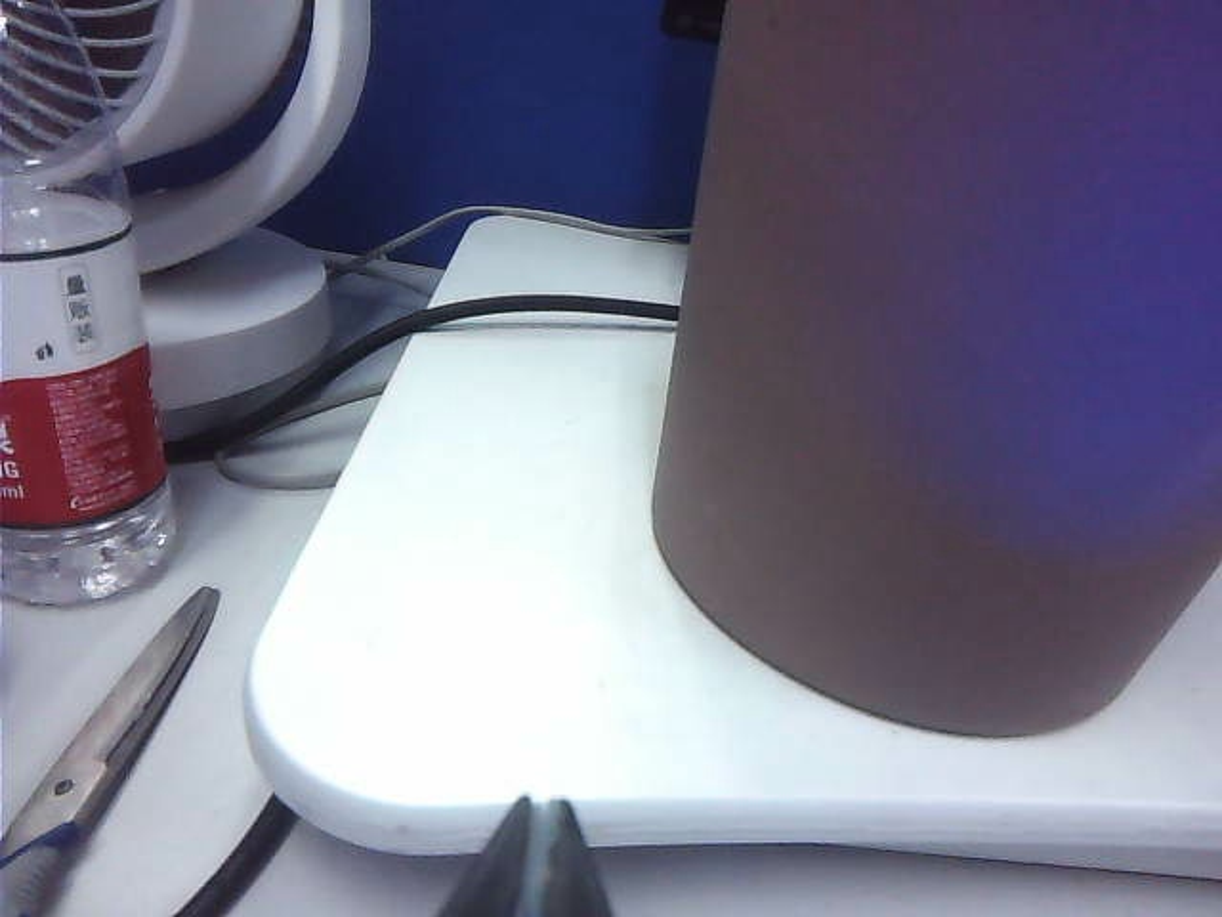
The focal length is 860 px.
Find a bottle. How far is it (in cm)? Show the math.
Pixel: (86, 507)
Edges: (87, 63), (87, 598)
Size in the image = 598 − 63 = 535 px
Actual size ≈ 17.7 cm
Depth = focal length × actual size / size in the image = 860 × 17.7 / 535 = 28.5 cm
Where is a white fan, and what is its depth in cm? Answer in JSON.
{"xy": [235, 295], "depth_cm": 39.4}
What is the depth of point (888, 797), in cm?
22.1
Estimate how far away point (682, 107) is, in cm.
56.1
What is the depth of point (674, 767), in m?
0.22
